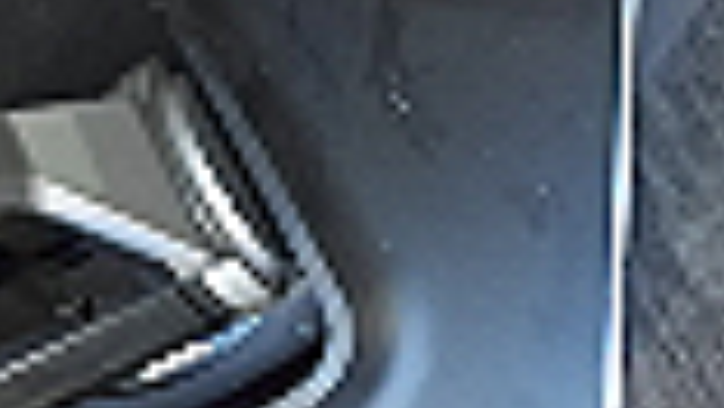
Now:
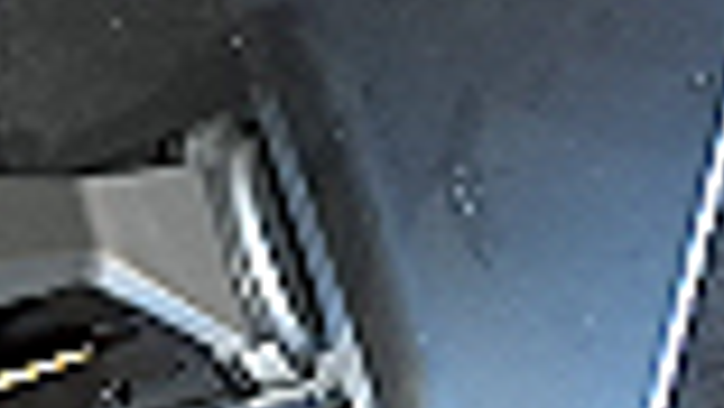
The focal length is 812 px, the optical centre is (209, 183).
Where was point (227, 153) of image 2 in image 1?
[157, 88]
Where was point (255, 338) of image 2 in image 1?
[214, 254]
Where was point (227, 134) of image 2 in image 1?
[156, 73]
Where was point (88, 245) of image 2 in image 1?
[24, 173]
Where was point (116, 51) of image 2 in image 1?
[43, 34]
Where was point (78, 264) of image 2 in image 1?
[16, 189]
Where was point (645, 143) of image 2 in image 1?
[557, 10]
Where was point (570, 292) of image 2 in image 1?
[515, 166]
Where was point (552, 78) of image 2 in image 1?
out of view
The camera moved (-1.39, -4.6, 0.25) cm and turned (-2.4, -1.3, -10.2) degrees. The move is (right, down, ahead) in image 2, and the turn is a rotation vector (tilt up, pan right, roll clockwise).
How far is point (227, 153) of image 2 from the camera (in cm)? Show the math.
Same point in image 1: (157, 88)
Lens distortion: small
Without the rotation = (157, 88) rotated by (2.4, 1.3, 10.2) degrees = (196, 47)
Disparity in y = 47 − 153 = -106 px
Pixels from centre = 47 − 183 = -136 px
Depth = (focal length × move down − pixels from centre × move ahead) / disparity = (812 × (-4.6) − (-136) × 0.25) / (-106) = (-3735.2 − (-34)) / (-106) = -3701.2 / (-106) = 34.9 cm
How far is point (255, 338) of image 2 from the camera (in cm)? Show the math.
Same point in image 1: (214, 254)
Lens distortion: small
Without the rotation = (214, 254) rotated by (2.4, 1.3, 10.2) degrees = (223, 221)
Disparity in y = 221 − 338 = -117 px
Pixels from centre = 221 − 183 = 38 px
Depth = (focal length × move down − pixels from centre × move ahead) / disparity = (812 × (-4.6) − 38 × 0.25) / (-117) = (-3735.2 − 9.5) / (-117) = -3744.7 / (-117) = 32.0 cm
